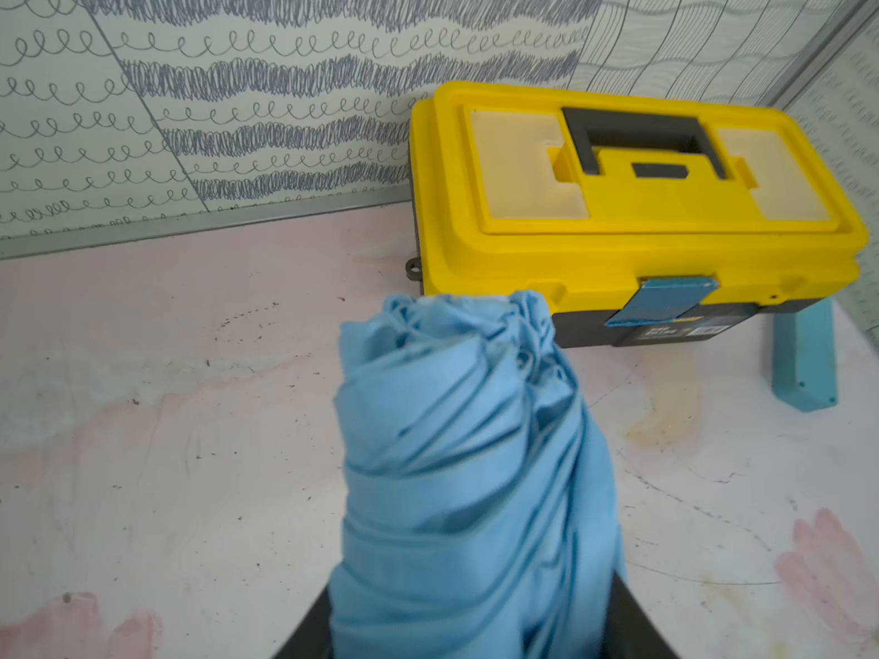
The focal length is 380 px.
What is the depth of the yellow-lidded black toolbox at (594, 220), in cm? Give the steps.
Actual size ≈ 34.1 cm
Edges: (414, 205), (865, 244)
Apparent size = √((865 - 414)² + (244 - 205)²) = 453 px
Depth = focal length × actual size / apparent size = 380 × 34.1 / 453 = 28.6 cm
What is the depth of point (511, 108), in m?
0.278
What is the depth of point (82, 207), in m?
0.366
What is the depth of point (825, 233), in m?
0.287
